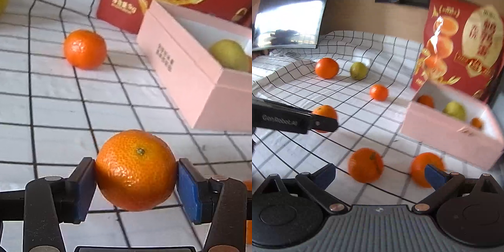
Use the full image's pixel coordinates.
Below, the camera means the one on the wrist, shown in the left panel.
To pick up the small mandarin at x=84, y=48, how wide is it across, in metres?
Probably around 0.046 metres.
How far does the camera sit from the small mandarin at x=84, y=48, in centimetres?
The depth is 30.3 centimetres.
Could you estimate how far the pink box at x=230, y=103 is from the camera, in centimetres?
That's 28.0 centimetres.
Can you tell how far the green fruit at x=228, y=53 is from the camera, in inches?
Looks like 14.5 inches.
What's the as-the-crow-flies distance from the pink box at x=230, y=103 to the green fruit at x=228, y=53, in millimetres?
Close to 109 millimetres.
